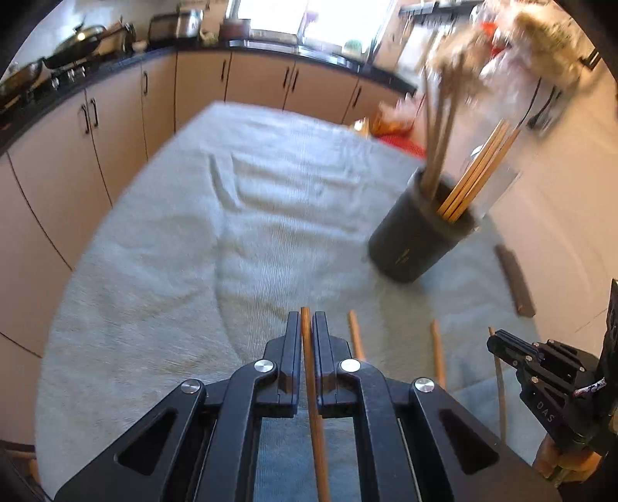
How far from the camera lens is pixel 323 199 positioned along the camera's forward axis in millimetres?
295

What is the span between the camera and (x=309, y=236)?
9.87 inches

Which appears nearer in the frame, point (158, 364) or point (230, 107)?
point (158, 364)

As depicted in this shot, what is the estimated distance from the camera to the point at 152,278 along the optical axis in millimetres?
172

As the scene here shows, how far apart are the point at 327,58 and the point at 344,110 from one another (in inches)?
13.78

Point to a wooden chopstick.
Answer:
(314, 406)

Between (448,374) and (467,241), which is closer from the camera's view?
(448,374)

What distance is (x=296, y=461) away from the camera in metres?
0.123

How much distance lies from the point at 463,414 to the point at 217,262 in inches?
8.02

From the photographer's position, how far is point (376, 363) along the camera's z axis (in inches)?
7.37

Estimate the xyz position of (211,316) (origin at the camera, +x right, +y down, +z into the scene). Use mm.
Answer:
(-75, 46, 173)

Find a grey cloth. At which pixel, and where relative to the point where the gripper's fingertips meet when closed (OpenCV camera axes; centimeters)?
(193,239), offset (-10.7, -5.1, 7.7)

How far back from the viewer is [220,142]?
31.5 cm

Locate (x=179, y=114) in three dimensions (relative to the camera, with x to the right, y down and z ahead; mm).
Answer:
(-838, -936, 1179)

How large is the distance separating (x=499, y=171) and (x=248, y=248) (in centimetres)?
51.9

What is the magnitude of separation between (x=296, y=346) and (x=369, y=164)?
1.257ft

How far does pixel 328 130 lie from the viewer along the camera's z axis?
1.446ft

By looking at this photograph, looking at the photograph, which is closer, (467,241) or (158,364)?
(158,364)

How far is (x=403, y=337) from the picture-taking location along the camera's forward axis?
0.210 meters
